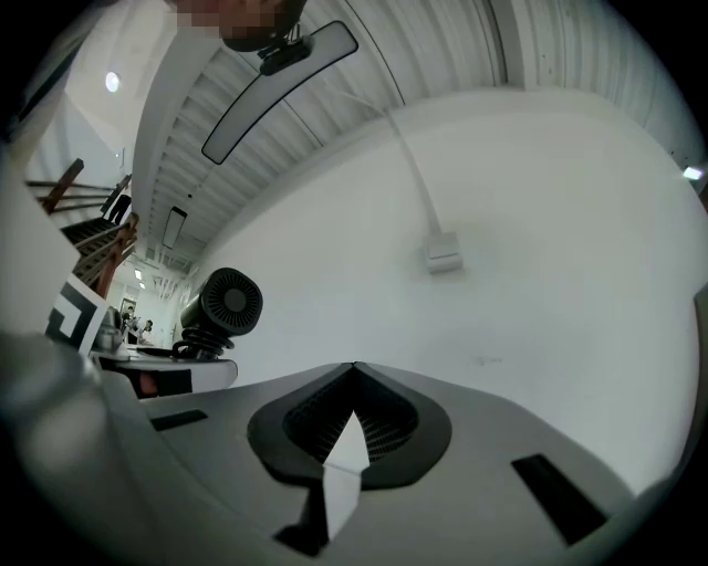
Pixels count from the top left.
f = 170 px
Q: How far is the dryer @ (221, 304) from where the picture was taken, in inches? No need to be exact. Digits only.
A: 5
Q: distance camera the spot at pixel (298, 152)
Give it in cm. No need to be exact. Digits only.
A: 116
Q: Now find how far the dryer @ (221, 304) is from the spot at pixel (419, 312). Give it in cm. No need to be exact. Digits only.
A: 38
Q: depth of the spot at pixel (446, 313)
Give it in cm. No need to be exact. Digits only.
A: 36
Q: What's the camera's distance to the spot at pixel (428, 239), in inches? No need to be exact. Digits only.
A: 15
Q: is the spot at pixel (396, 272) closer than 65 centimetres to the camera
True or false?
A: True.
